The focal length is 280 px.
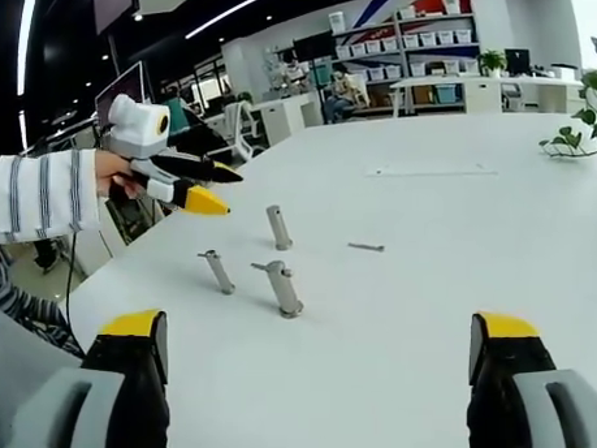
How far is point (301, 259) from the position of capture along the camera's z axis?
373 millimetres

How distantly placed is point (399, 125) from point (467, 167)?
1.541 feet

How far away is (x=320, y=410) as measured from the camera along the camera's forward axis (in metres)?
0.18

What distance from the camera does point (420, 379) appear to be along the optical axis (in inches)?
7.20

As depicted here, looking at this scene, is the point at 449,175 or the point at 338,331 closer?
the point at 338,331

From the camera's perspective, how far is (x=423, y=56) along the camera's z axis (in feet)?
12.91

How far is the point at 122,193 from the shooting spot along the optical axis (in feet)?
0.99

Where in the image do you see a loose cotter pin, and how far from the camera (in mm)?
(367, 249), 355 mm

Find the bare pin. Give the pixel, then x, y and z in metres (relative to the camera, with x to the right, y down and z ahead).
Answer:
[278,227], at (-0.027, 0.005, 0.389)

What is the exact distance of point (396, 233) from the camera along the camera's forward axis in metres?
0.37

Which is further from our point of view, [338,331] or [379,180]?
[379,180]

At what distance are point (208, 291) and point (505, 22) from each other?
585.8 cm

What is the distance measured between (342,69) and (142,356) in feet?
18.86

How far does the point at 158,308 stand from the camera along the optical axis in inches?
13.47

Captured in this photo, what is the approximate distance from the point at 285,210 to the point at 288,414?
15.00 inches

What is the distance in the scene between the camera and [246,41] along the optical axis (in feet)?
17.29

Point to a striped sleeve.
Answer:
(14, 197)

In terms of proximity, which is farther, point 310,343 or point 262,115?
point 262,115

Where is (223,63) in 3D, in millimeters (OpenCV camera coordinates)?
(-1786, -3653, 5397)

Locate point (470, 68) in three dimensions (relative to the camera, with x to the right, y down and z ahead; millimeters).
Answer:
(3044, -2662, 3581)
